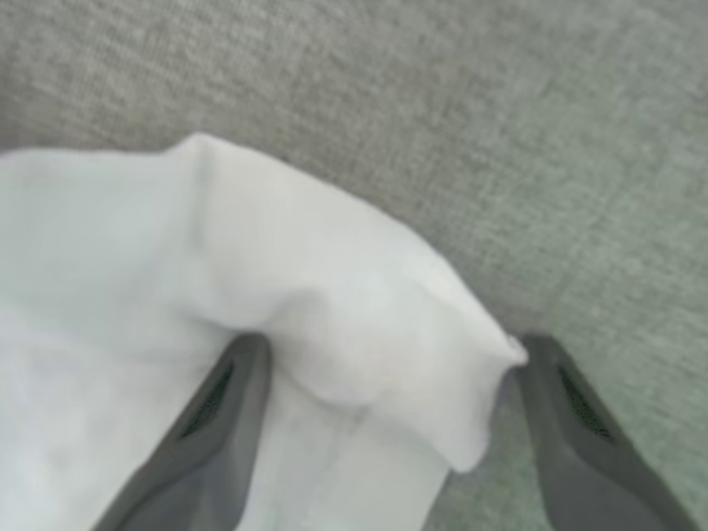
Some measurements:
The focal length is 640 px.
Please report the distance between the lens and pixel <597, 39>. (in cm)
The camera is 8.2 centimeters from pixel <597, 39>.
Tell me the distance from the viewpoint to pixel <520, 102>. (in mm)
83 millimeters or so.
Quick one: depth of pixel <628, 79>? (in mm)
The depth is 83 millimeters.
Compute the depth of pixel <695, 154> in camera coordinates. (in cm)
8.6 centimeters.
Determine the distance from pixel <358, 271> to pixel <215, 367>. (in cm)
Best guess: 2.5 centimeters.
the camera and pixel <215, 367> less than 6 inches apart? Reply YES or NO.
YES
